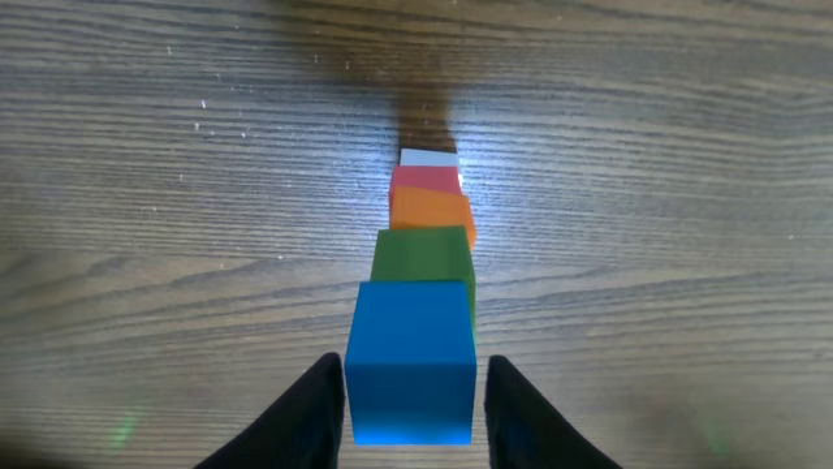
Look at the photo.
- How far sideways must you move the gripper to be aligned with the green cube at column 421, row 254? No need to be exact. Spell it out.
- one millimetre right
- Depth to the small blue cube at column 411, row 357, please. No need to be exact. Spell it out.
- eighty-five millimetres
- For the hand to aim right at the small blue cube at column 411, row 357, up or down according to its camera?
- up
- For the fingertips to meet the orange cube at column 423, row 207, what sideways, vertical and forward/back shift is required? No need to be exact. Spell it out.
- two millimetres right, seventeen millimetres up, fifty-five millimetres forward
